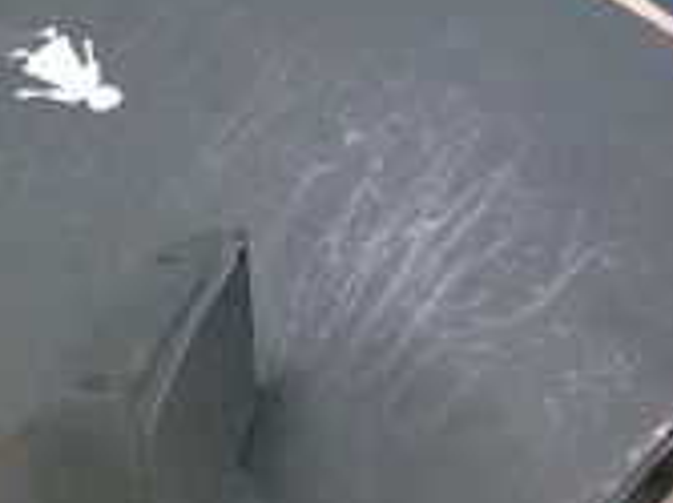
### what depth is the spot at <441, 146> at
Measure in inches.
4.1 in

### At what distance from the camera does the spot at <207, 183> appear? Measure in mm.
109 mm

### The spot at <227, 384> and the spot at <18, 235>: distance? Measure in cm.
4.3 cm

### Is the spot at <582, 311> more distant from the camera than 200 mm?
no

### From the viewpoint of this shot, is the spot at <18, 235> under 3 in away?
no

